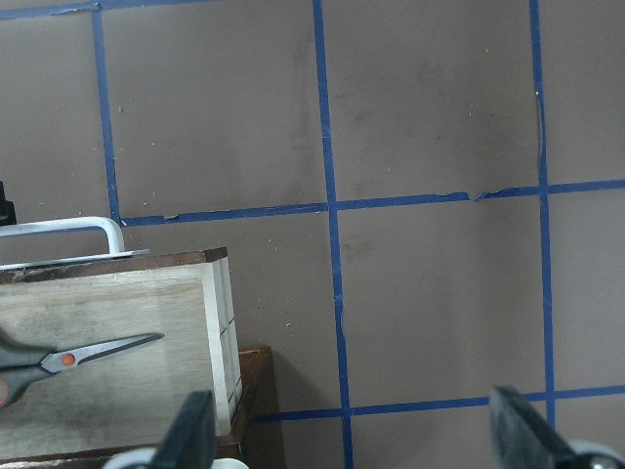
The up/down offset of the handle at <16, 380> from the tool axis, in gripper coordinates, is 9 centimetres down.
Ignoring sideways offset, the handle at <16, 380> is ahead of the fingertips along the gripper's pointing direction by 21 centimetres.
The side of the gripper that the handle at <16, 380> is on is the left.
